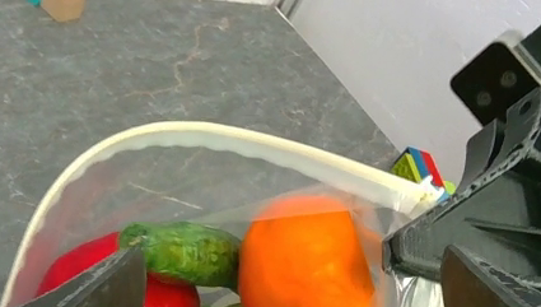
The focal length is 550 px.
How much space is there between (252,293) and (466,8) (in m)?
0.616

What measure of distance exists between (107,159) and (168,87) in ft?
1.352

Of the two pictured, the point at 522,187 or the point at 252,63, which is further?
the point at 252,63

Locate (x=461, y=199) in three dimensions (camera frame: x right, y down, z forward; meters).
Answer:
(0.072, 0.017, 0.202)

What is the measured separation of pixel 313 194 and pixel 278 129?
1.466ft

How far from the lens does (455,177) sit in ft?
2.432

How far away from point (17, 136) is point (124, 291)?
1.286 feet

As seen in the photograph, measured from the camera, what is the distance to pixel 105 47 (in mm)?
613

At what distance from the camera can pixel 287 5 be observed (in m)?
0.910

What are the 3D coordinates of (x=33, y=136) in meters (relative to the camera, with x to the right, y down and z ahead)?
(-0.201, -0.013, 0.481)

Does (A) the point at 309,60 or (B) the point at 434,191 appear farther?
(A) the point at 309,60

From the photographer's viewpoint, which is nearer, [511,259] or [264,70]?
[511,259]

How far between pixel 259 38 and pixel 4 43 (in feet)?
1.131

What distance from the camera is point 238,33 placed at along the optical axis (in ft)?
2.538

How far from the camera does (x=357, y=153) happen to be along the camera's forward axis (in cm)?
70.1

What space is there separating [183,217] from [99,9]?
499 millimetres

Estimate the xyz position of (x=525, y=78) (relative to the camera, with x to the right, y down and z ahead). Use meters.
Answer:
(0.130, -0.038, 0.277)

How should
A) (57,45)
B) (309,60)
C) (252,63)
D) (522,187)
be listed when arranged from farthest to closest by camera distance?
(309,60) > (252,63) > (57,45) > (522,187)

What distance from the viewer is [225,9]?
801mm

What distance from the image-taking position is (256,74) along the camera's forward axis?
72.0cm

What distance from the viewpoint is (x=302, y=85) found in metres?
0.754

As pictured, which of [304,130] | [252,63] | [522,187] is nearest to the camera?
[522,187]

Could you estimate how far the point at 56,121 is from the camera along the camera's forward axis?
0.505 meters
